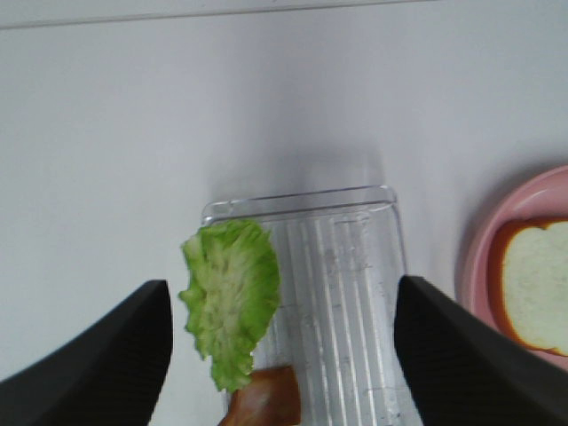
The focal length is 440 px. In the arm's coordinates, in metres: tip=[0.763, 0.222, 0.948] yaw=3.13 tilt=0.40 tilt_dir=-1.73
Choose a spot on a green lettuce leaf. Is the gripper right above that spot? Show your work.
Green lettuce leaf: at (232, 297)
Where the gripper would land: (259, 245)
Offset right in the image ≈ -0.019 m
Offset up in the image ≈ -0.035 m
Image right, in the arm's axes = (cos(yaw), sin(yaw)) = (cos(3.13), sin(3.13)) = (-1.000, 0.012)
Image up, in the arm's axes = (-sin(yaw), cos(yaw)) = (-0.012, -1.000)
Move = offset right × image right + offset up × image up = -0.019 × (-1.000, 0.012) + (-0.035) × (-0.012, -1.000) = (0.019, 0.035) m
New position = tip + move = (0.763, 0.222) + (0.019, 0.035) = (0.782, 0.257) m
Distance to move = √(0.019² + 0.035²) = 0.040 m
Lined up (within 0.02 m)? 0.040 ≥ 0.02, so no
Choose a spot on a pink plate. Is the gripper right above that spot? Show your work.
Pink plate: at (543, 197)
Where the gripper would land: (259, 245)
Offset right in the image ≈ 0.221 m
Offset up in the image ≈ 0.039 m
Image right, in the arm's axes = (cos(yaw), sin(yaw)) = (cos(3.13), sin(3.13)) = (-1.000, 0.012)
Image up, in the arm's axes = (-sin(yaw), cos(yaw)) = (-0.012, -1.000)
Move = offset right × image right + offset up × image up = 0.221 × (-1.000, 0.012) + 0.039 × (-0.012, -1.000) = (-0.221, -0.036) m
New position = tip + move = (0.763, 0.222) + (-0.221, -0.036) = (0.542, 0.186) m
Distance to move = √((-0.221)² + (-0.036)²) = 0.224 m
Lined up (within 0.02 m)? 0.224 ≥ 0.02, so no
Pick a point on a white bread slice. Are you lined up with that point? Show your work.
White bread slice: at (529, 283)
Where the gripper would land: (259, 245)
Offset right in the image ≈ 0.198 m
Offset up in the image ≈ -0.025 m
Image right, in the arm's axes = (cos(yaw), sin(yaw)) = (cos(3.13), sin(3.13)) = (-1.000, 0.012)
Image up, in the arm's axes = (-sin(yaw), cos(yaw)) = (-0.012, -1.000)
Move = offset right × image right + offset up × image up = 0.198 × (-1.000, 0.012) + (-0.025) × (-0.012, -1.000) = (-0.198, 0.027) m
New position = tip + move = (0.763, 0.222) + (-0.198, 0.027) = (0.565, 0.249) m
Distance to move = √((-0.198)² + 0.027²) = 0.200 m
Lined up (within 0.02 m)? 0.200 ≥ 0.02, so no
